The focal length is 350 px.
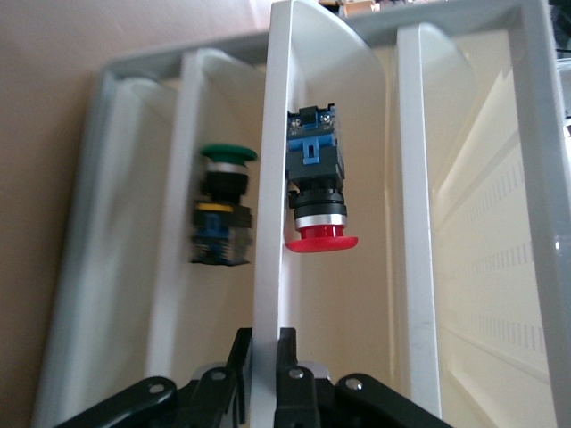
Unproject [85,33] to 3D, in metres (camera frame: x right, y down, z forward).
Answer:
(-0.145, -0.132, 0.245)

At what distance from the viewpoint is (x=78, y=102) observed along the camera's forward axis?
0.782ft

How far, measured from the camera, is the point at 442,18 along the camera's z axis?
0.626 ft

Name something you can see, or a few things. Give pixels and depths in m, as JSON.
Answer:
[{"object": "green-capped button", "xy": [224, 209], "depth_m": 0.212}, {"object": "drawer", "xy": [272, 224], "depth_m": 0.161}]

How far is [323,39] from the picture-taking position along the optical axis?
20.0 cm

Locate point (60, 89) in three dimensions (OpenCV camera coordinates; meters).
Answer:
(-0.150, -0.084, 0.225)

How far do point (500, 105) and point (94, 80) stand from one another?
0.952 ft

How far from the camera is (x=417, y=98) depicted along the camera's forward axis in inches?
7.13

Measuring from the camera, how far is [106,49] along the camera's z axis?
26.4 centimetres

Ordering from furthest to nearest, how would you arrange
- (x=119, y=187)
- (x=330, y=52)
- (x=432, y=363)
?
(x=119, y=187), (x=330, y=52), (x=432, y=363)

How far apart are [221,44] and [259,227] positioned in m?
0.13

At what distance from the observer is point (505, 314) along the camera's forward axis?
0.773ft

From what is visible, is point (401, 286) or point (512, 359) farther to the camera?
point (512, 359)

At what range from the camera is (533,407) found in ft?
0.64

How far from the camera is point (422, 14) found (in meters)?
0.19

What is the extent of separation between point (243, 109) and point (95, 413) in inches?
8.58

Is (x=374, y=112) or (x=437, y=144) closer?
(x=374, y=112)

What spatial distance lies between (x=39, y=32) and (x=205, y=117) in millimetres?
111
